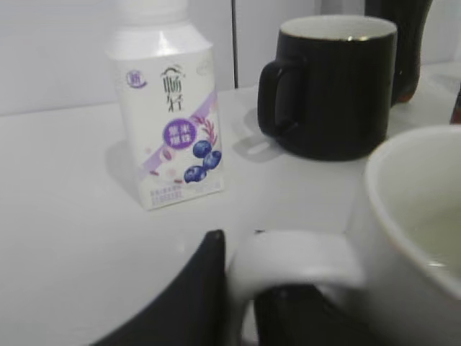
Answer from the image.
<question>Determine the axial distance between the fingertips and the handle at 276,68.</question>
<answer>5.2 inches</answer>
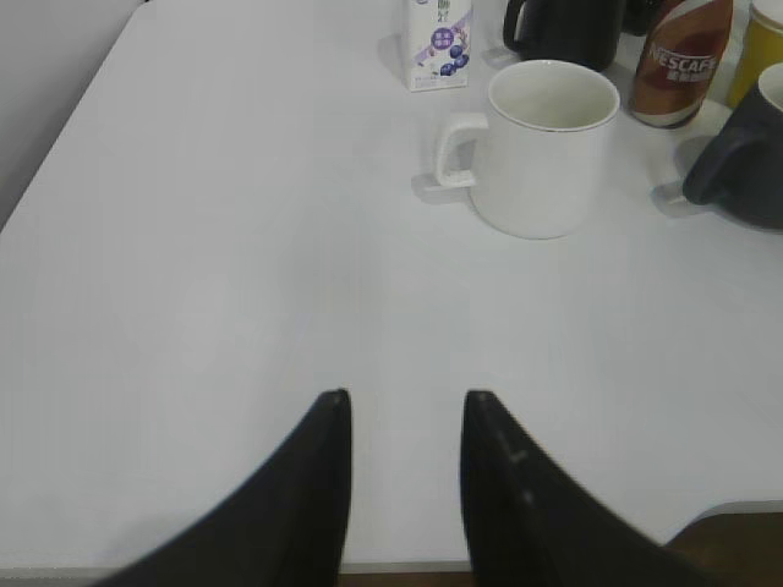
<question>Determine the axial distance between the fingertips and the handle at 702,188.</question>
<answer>11.4 inches</answer>
